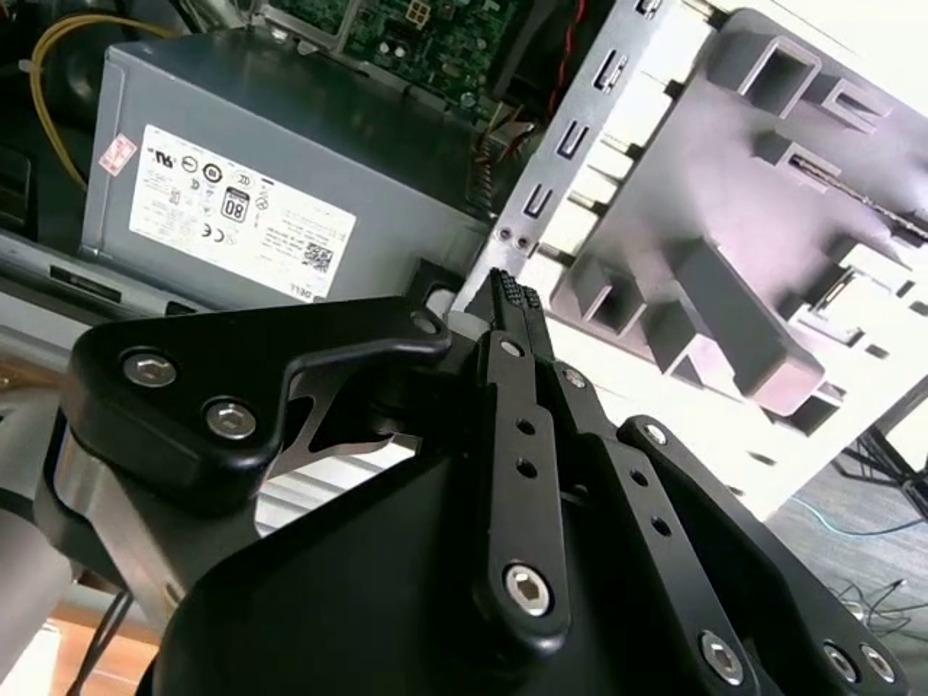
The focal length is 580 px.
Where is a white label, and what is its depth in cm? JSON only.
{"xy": [200, 203], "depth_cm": 21.0}
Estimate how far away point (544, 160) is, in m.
0.183
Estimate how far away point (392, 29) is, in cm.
30.2
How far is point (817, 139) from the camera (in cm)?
33.3
